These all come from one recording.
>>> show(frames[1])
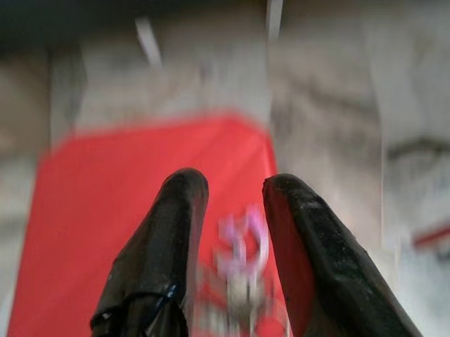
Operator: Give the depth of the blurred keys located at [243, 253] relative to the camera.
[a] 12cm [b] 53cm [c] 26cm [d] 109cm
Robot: c
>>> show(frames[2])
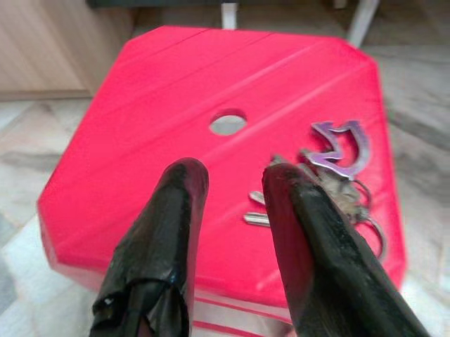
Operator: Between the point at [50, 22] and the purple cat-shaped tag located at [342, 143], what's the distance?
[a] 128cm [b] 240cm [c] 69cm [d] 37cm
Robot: c
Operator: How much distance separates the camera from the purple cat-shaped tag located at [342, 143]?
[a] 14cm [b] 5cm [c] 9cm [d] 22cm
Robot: d
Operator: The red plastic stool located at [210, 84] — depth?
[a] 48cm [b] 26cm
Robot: b
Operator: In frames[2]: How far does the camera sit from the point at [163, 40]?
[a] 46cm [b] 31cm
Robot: b
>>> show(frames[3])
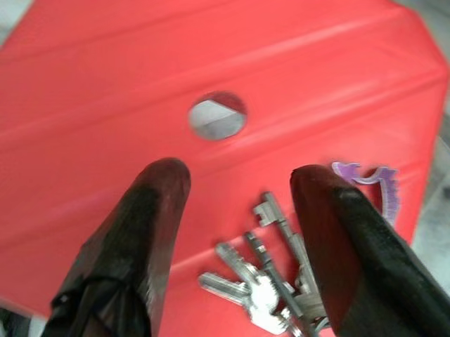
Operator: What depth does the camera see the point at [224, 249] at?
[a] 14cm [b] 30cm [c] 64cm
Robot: a
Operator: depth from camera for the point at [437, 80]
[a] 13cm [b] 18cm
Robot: b
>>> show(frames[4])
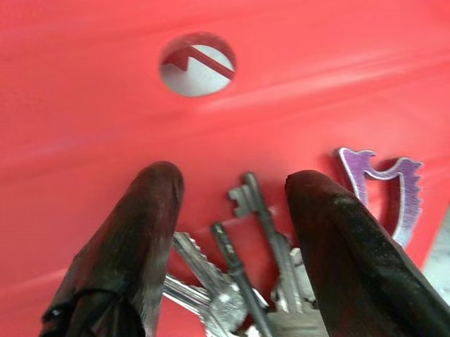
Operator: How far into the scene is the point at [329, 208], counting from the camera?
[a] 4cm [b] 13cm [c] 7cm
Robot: c
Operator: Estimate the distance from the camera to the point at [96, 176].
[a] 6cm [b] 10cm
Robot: b
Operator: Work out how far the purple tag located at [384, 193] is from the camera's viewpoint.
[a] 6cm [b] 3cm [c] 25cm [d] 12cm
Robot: d
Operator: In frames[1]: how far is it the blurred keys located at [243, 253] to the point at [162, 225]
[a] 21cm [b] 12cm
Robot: a
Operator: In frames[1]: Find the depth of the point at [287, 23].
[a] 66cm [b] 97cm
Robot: b
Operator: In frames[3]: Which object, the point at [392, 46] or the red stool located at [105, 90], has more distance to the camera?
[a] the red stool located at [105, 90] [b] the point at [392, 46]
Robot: b
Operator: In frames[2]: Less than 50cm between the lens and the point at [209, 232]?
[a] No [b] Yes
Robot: b
